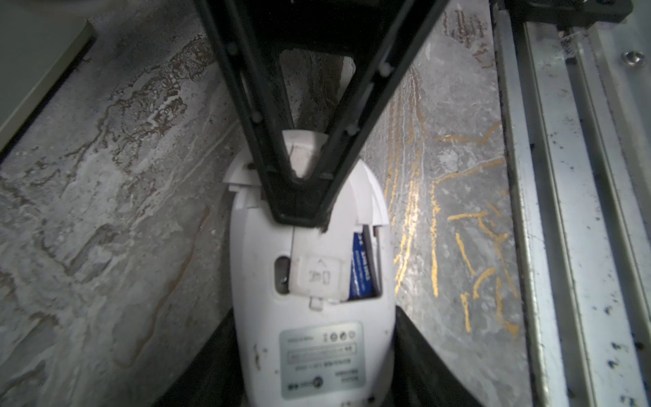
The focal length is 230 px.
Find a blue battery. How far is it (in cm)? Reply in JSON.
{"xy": [360, 272], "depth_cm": 7.9}
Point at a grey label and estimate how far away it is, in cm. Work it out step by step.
Position in the image: (322, 352)
Edge pixels: (281, 365), (364, 355)
Apparent size = sqrt((364 - 281)^2 + (365 - 355)^2) = 84 px
Real size ≈ 2.7 cm
Depth = focal length * real size / apparent size = 230 * 2.7 / 84 = 7.4 cm
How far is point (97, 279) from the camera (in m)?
0.106
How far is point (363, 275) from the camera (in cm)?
7.9
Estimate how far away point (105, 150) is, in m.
0.128
